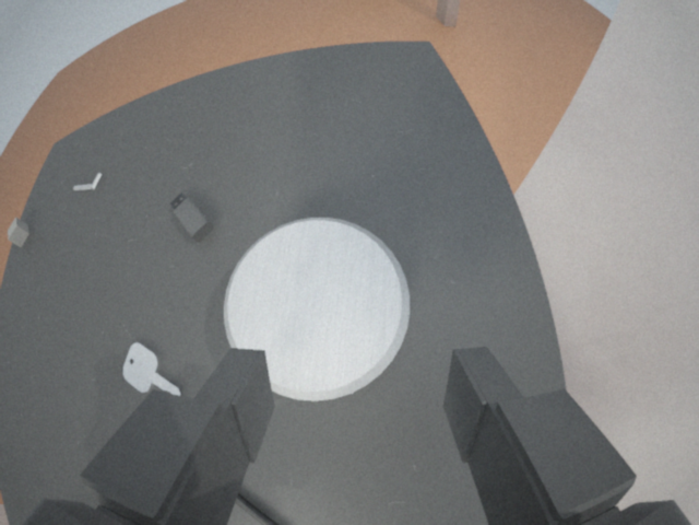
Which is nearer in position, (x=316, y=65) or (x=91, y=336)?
(x=91, y=336)

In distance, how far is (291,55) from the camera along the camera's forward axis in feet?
0.86

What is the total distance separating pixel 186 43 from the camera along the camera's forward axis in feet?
5.80

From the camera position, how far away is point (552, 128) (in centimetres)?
113.5

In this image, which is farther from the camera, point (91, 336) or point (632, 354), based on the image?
point (632, 354)

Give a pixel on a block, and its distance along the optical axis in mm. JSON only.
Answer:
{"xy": [18, 232], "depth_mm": 192}

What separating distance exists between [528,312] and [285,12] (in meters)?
2.68

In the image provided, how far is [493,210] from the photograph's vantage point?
0.578 ft

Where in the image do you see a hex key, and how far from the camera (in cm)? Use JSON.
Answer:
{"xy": [90, 187], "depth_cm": 21.2}

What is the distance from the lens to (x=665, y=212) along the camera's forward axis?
8.29 inches

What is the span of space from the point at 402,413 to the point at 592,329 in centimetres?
44.5

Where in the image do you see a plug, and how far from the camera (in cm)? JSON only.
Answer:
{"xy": [191, 218], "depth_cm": 17.6}

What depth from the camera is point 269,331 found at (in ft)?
0.40

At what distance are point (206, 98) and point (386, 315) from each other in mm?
272

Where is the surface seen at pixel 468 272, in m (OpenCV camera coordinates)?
(0.068, 0.006, 0.162)

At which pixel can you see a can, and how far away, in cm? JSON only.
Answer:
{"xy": [319, 306], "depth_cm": 12.4}

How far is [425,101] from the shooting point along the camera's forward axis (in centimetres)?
21.9

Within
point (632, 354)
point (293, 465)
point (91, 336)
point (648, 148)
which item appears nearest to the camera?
point (293, 465)

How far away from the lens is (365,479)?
0.406 feet

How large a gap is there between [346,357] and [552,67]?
228.1 cm

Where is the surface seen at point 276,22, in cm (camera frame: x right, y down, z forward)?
(-54.7, -180.7, 170.4)
